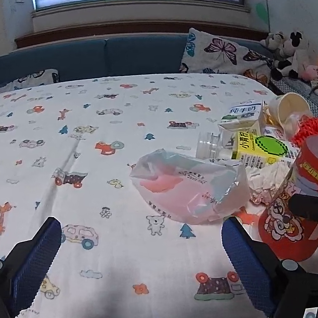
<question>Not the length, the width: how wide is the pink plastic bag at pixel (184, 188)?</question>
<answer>7.1 cm</answer>
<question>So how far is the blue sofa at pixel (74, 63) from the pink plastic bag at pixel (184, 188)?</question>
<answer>130.4 cm</answer>
